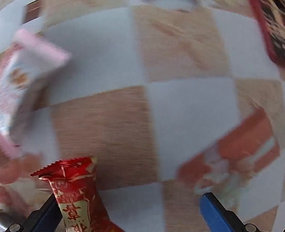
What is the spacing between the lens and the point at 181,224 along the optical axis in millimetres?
117

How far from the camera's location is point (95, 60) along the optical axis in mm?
116

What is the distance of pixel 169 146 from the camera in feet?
0.388

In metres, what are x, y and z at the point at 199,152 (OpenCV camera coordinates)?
(0.045, 0.028, 0.120)

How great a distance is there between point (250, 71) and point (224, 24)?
5.1 centimetres

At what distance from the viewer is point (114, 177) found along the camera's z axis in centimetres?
11.4

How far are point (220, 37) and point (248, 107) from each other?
6.8 centimetres

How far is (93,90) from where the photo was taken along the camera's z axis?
0.378ft

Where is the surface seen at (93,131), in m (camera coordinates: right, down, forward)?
(-0.035, 0.011, 0.114)

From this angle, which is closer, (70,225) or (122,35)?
(70,225)

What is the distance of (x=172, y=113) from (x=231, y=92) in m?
0.058

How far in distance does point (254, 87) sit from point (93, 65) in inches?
5.64

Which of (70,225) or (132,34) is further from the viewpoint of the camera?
(132,34)

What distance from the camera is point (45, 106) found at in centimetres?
11.1

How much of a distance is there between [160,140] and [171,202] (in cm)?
5.3

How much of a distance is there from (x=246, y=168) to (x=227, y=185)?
2.5cm

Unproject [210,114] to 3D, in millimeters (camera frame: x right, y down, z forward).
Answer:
(54, -3, 122)

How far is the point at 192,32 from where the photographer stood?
12.3 centimetres

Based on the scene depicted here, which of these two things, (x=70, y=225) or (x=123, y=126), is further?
(x=123, y=126)

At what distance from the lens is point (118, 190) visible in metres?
0.114

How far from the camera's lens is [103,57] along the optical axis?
0.117m
